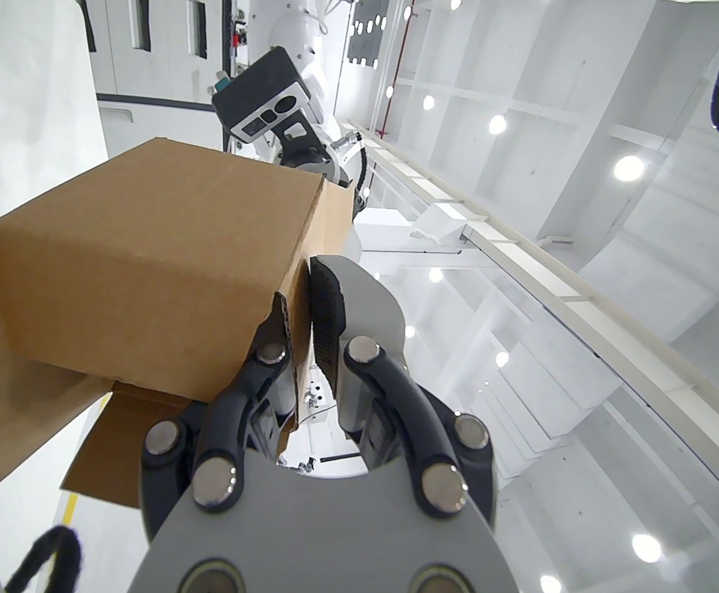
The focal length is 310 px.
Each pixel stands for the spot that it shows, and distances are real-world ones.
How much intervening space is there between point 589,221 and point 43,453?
605.0cm

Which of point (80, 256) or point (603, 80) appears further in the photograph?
point (603, 80)

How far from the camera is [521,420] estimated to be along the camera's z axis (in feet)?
16.174

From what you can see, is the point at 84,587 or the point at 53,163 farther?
the point at 84,587

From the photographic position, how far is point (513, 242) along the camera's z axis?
4.729m

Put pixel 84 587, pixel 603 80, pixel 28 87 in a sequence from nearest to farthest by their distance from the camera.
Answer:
1. pixel 28 87
2. pixel 84 587
3. pixel 603 80

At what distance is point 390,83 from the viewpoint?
7303mm

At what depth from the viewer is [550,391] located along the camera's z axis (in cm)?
442.7

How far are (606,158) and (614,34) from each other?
1.629 meters

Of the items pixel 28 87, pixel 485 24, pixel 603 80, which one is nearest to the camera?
pixel 28 87

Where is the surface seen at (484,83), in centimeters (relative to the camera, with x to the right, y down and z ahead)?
(230.2, -393.1, 550.5)

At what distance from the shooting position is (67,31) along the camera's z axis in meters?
0.360

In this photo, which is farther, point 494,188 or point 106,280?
point 494,188

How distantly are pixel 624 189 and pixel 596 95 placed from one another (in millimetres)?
1362

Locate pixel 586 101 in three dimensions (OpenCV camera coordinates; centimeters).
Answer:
(321.7, -274.3, 421.0)

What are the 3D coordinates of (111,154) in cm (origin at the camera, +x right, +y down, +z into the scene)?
(-69.3, -39.3, 74.9)

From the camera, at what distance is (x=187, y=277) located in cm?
9.6

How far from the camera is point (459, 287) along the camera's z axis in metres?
5.812

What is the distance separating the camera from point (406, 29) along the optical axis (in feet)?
21.976

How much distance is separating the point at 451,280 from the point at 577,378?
2.582 metres

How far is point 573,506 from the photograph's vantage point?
204.21 inches

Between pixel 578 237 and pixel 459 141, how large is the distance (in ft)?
9.519

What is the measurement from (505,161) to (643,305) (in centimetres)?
306.3
